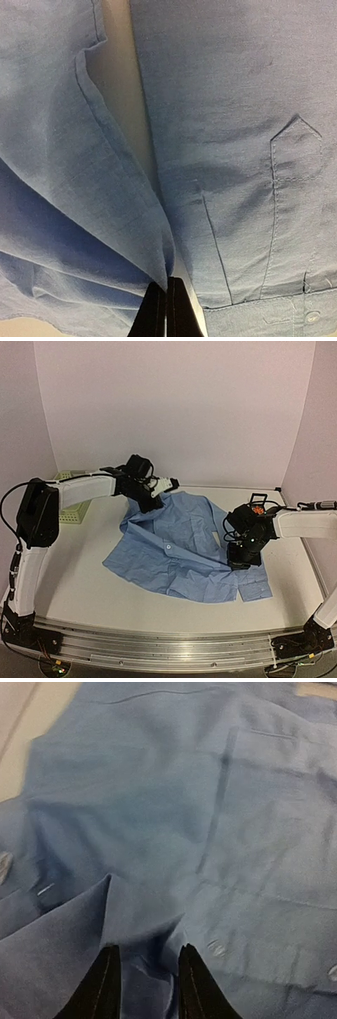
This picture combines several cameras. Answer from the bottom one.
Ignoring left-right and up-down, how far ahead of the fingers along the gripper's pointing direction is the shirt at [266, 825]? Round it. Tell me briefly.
Around 4 inches to go.
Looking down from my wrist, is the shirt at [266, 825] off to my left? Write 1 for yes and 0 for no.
0
